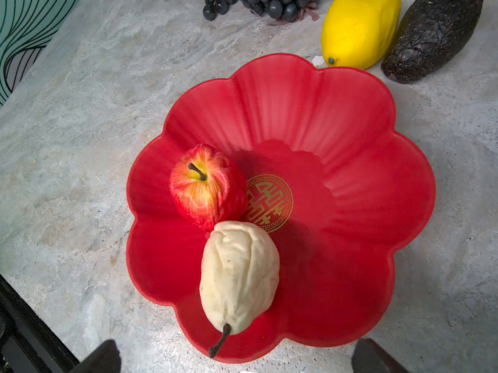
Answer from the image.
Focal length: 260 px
From the camera's perspective, should a hand pushing the dark fruit at (274, 7) sideways away from the gripper start on its left or right side? -> Left.
If a printer prints this photo starting from its bottom edge, which of the red apple or the dark fruit at (274, 7) gets printed first? -> The red apple.
After rotating the image 180 degrees, would the dark fruit at (274, 7) be shown higher than the red apple? -> No.
Gripper's trailing side when heading for the dark fruit at (274, 7), camera view: right or left? -> Left.
Which way must the camera pan, right or left, for the fruit bowl at (343, 181) to arrive at the middle of the frame? -> Right.
Where would you grab the fruit bowl at (343, 181), its left or right side, to pull it out toward the nearest side edge of the image? -> Right.
